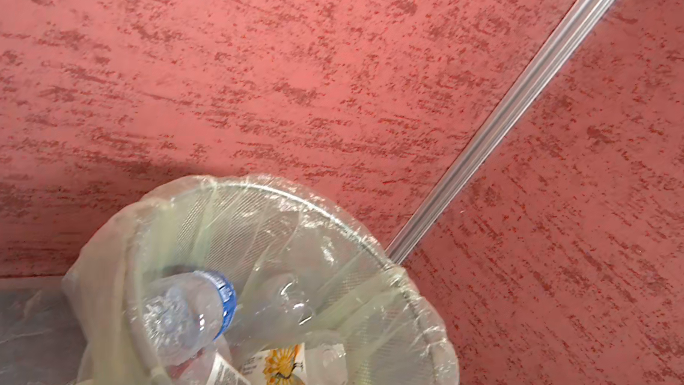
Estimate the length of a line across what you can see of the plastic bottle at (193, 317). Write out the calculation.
Real span ≈ 6.7 cm
Edges: (172, 275), (207, 345)
Span in the image = sqrt((207 - 172)^2 + (345 - 275)^2) = 78 px
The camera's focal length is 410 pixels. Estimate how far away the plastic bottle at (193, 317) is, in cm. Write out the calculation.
Depth = focal length * real span / span in the image = 410 * 6.7 / 78 = 35.2 cm
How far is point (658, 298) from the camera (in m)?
0.592
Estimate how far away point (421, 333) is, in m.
0.360
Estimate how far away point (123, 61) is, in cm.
41.1
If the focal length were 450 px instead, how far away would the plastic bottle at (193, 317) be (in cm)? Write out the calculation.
Depth = focal length * real span / span in the image = 450 * 6.7 / 78 = 38.7 cm
